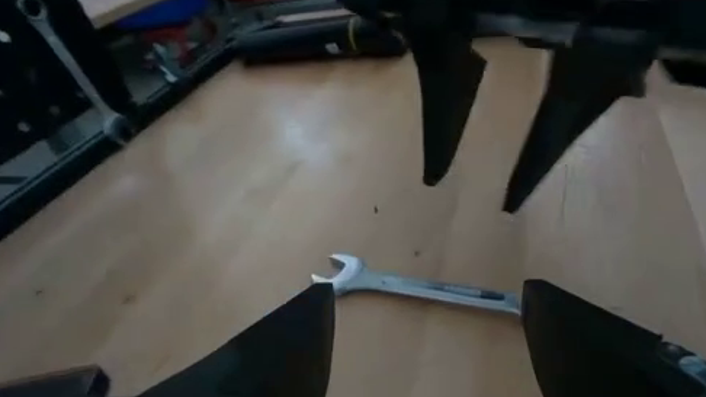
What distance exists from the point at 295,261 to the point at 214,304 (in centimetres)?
5.2

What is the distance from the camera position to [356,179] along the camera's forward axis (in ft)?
1.131

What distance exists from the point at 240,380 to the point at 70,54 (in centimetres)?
48.2

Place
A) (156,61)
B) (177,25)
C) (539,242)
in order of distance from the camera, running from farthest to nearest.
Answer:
(177,25) > (156,61) > (539,242)

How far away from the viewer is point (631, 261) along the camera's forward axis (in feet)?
0.755

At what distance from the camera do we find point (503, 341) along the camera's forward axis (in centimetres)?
20.9

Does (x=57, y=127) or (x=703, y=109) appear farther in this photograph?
(x=57, y=127)

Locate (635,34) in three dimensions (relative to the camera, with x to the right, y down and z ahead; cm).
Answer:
(10.4, -6.1, 16.9)

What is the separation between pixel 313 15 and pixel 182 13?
2712 mm

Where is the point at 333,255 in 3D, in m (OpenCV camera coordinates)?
(-0.011, 0.034, 0.277)

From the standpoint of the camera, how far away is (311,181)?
35.5 centimetres

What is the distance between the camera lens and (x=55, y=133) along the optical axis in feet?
1.437

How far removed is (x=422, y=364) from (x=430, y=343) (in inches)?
0.46

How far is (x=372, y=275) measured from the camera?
0.259 m

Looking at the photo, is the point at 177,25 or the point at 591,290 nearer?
the point at 591,290

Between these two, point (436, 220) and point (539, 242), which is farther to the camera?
point (436, 220)

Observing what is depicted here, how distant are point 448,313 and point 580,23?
0.462 ft

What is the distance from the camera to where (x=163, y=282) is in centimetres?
29.5

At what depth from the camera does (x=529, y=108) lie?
1.242 ft

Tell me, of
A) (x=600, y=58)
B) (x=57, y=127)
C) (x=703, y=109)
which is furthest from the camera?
(x=57, y=127)

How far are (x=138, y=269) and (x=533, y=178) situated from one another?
0.249 m

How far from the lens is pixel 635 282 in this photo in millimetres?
219

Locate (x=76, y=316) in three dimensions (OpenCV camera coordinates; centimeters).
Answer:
(-16.5, 7.1, 28.6)
